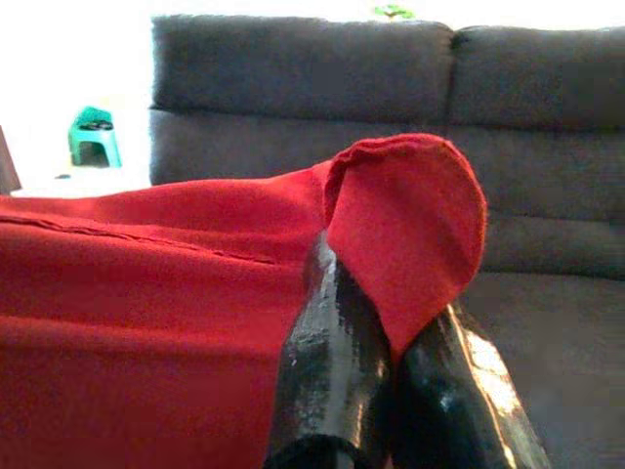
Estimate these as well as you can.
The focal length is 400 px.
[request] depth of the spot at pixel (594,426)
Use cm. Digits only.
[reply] 52.4
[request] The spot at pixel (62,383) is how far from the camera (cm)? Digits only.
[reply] 9.1
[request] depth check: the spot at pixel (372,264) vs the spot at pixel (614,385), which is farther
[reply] spot at pixel (614,385)
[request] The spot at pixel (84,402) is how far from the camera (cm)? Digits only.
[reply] 9.0
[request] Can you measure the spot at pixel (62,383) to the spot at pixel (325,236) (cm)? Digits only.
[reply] 7.2
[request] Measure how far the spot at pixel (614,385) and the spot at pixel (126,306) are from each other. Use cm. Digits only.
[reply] 71.8
